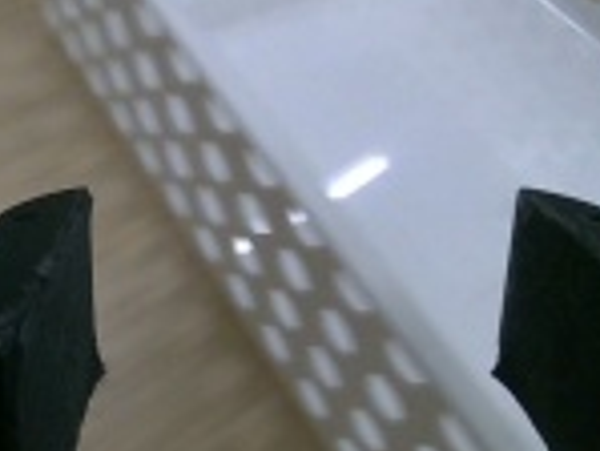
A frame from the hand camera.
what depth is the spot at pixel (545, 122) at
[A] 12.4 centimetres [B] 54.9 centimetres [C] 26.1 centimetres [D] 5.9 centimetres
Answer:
[C] 26.1 centimetres
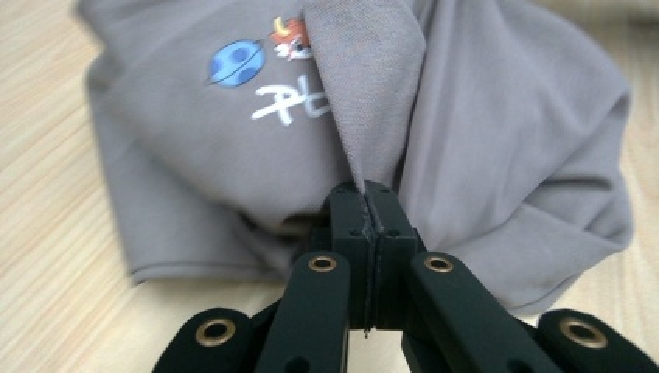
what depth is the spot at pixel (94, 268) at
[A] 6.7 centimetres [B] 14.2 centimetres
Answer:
[B] 14.2 centimetres
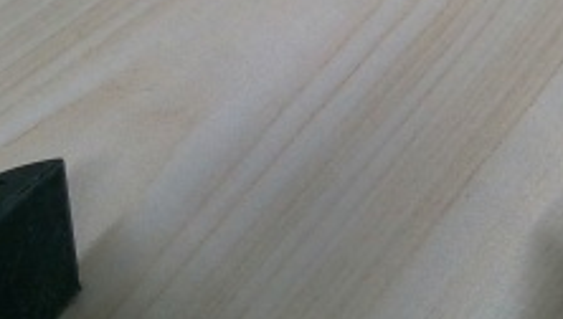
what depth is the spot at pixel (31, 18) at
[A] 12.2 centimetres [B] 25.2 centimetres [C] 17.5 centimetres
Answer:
[A] 12.2 centimetres
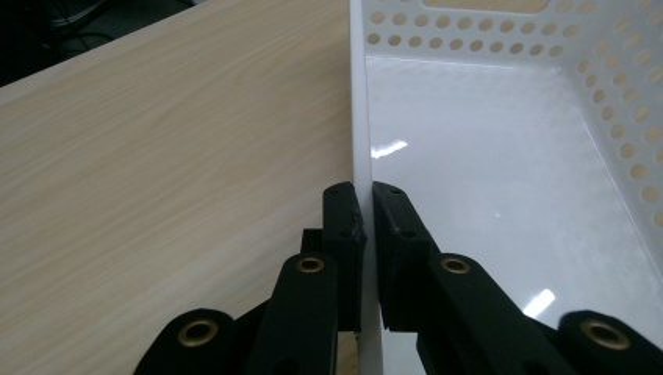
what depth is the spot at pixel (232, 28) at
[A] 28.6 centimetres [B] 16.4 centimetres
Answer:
[A] 28.6 centimetres
